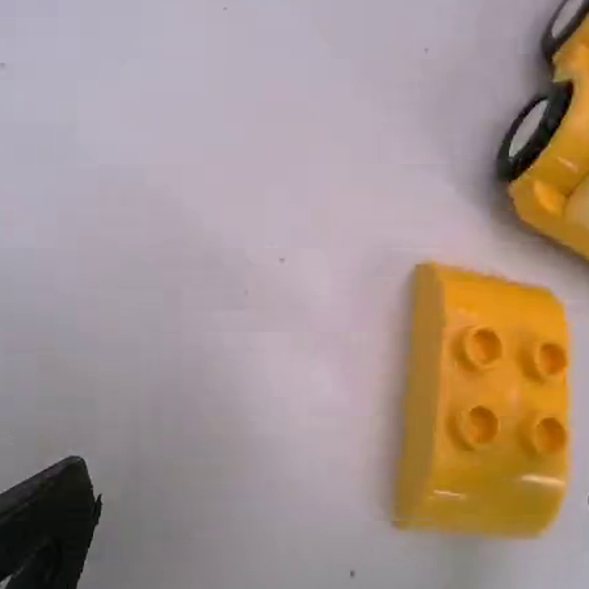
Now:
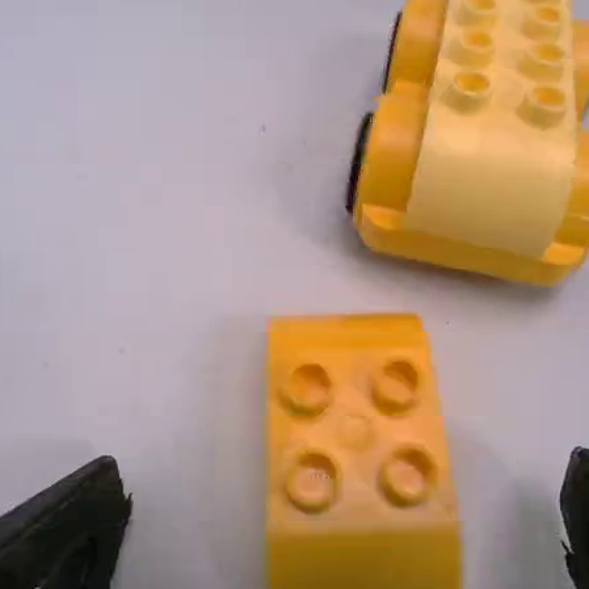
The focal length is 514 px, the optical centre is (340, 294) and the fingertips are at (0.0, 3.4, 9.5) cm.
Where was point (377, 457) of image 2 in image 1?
[522, 416]
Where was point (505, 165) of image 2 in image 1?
out of view
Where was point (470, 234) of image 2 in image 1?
out of view
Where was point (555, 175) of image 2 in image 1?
out of view
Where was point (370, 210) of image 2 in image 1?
[541, 188]
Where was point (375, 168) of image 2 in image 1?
[560, 150]
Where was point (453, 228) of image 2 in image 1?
out of view
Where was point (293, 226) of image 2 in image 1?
[441, 165]
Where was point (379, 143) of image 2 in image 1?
[575, 128]
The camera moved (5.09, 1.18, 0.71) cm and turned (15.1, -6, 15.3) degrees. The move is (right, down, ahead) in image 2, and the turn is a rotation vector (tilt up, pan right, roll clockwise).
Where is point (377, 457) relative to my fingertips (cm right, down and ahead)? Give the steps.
In image 1: (522, 416)
Lens distortion: small
Corrected for the turn = (522, 416) rotated by (-15.1, 6, -15.3) degrees = (655, 510)
Shift in x = 655 - 377 = 278 px
Pixels from centre = 655 - 340 = 315 px
Depth = (focal length * move right - pixels from centre * move ahead) / shift = (514 * 5.09 - 315 * 0.71) / 278 = (2616.26 - 223.65) / 278 = 2392.61 / 278 = 8.6 cm
Right of the camera = (x - centre x) * depth / focal length = (377 - 340) * 8.6 / 514 = 0.6 cm
Down from the camera = (y - centre y) * depth / focal length = (457 - 294) * 8.6 / 514 = 2.7 cm
Offset = (right, down, depth) - fingertips = (0.6, 2.7, 8.6) - (0.0, 3.4, 9.5) = (0.6, -0.7, -0.9) cm
If I closed now, would that point be between the fingertips? maybe
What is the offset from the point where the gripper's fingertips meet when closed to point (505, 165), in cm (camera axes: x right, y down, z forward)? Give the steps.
In image 1: out of view, so can't triangulate
Depth by eye: about 10.6 cm
Right of the camera = (x - centre x) * depth / focal length = (505 - 340) * 10.6 / 514 = 3.4 cm
Down from the camera = (y - centre y) * depth / focal length = (165 - 294) * 10.6 / 514 = -2.7 cm
Offset = (right, down, depth) - fingertips = (3.4, -2.7, 10.6) - (0.0, 3.4, 9.5) = (3.4, -6.1, 1.1) cm
If I closed now, would that point be between the fingertips? no
